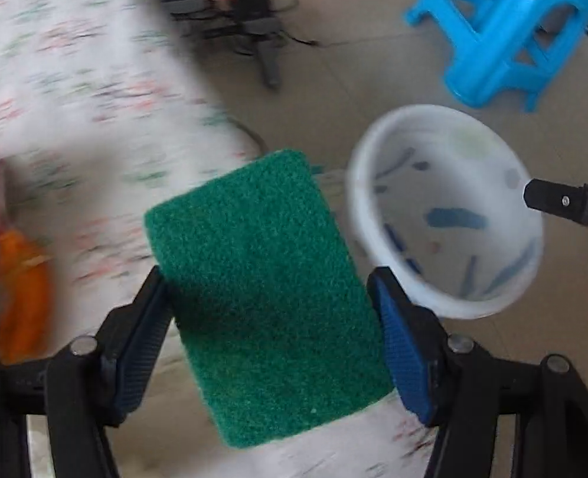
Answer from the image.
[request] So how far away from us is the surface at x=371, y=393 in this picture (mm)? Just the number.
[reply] 99
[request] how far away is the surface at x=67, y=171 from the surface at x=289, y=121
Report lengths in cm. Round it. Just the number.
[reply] 51
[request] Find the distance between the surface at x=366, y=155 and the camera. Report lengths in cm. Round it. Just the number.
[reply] 27
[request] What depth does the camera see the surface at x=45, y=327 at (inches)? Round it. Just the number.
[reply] 6
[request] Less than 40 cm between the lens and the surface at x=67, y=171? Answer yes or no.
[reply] yes
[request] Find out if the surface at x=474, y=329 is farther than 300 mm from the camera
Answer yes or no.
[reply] yes
